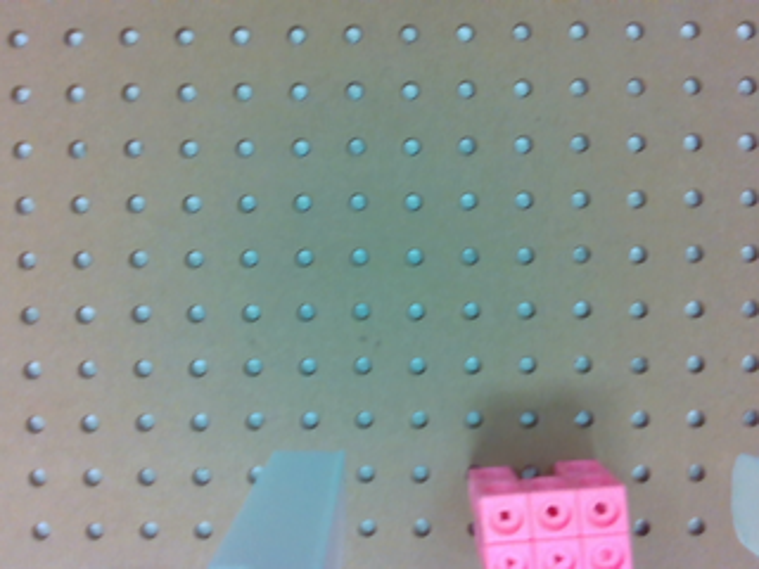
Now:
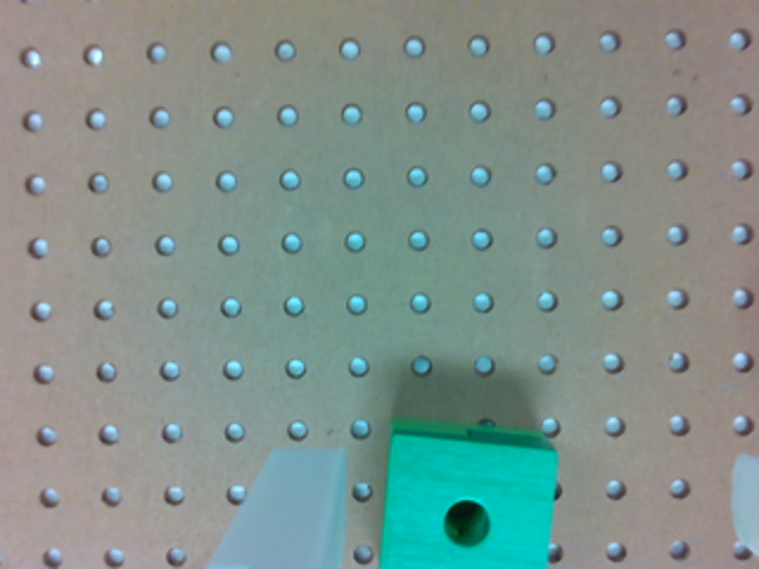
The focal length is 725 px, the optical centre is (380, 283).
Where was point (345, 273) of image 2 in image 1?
[81, 506]
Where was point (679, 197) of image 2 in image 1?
[365, 443]
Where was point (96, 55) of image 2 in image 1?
out of view
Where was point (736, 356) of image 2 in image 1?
out of view
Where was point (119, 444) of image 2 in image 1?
out of view
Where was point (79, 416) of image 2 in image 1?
out of view
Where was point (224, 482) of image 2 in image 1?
out of view
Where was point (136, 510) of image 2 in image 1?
out of view
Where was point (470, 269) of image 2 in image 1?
[189, 502]
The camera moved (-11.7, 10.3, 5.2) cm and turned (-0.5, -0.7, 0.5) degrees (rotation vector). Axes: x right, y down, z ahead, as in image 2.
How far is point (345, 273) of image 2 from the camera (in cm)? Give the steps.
Match in image 1: (81, 506)
Lens distortion: small
Corrected for the turn = (81, 506) rotated by (0.5, 0.7, -0.5) degrees = (94, 501)
Disparity in x = 94 - 345 = -251 px
Pixels from centre = 94 - 380 = -286 px
Depth = (focal length * move right - pixels from centre * move ahead) / disparity = (725 * (-11.7) - (-286) * 5.2) / (-251) = (-8482.5 - (-1487.2)) / (-251) = -6995.3 / (-251) = 27.9 cm
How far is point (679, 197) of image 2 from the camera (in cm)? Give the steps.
Match in image 1: (365, 443)
Lens distortion: small
Corrected for the turn = (365, 443) rotated by (0.5, 0.7, -0.5) degrees = (375, 436)
Disparity in x = 375 - 679 = -304 px
Pixels from centre = 375 - 380 = -5 px
Depth = (focal length * move right - pixels from centre * move ahead) / disparity = (725 * (-11.7) - (-5) * 5.2) / (-304) = (-8482.5 - (-26)) / (-304) = -8456.5 / (-304) = 27.8 cm
